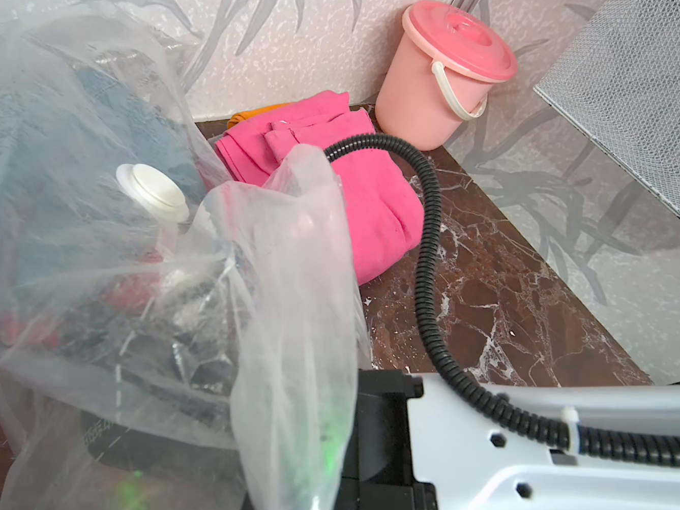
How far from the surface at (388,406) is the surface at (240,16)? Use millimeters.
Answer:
Around 574 mm, point to point.
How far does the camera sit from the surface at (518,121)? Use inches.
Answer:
Depth: 29.9 in.
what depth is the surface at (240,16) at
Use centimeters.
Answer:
Roughly 52.5 cm.
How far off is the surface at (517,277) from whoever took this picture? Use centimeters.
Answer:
The depth is 67.4 cm.
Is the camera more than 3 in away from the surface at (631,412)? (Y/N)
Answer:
Y
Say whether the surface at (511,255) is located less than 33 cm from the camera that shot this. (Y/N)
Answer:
N
